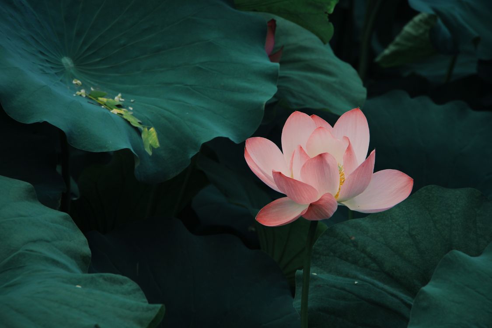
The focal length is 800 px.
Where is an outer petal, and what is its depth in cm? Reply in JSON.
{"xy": [382, 192], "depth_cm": 98.0}
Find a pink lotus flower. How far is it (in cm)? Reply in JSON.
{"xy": [322, 170], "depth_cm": 94.7}
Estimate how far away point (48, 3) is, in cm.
133.8
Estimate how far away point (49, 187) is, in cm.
124.9
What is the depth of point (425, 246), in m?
1.116
